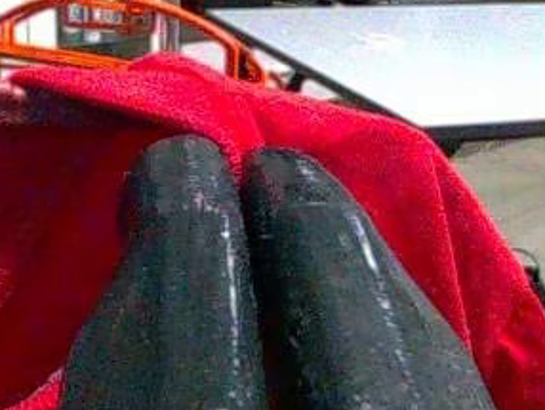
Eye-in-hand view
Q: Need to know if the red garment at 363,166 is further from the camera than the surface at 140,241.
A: Yes
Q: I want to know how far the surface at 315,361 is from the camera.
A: 6.5 centimetres
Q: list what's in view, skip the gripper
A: A red cloth or garment, an orange frame-like object with openings, and a white panel with a dark edge.
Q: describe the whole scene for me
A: Two dark, scuffed gripper fingers reach up from the bottom of the frame against a big piece of red fabric that fills most of the view. Behind it, an orange open-framed object is at the top left and a bright white surface with a dark edge is at the top right. The image is grainy, and the background details are hard to make out.
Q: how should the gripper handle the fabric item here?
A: Pinch a fold of it between the fingertips and lift slowly so it doesn't slip or snag on anything nearby.
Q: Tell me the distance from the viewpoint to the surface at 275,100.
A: 12.6 centimetres
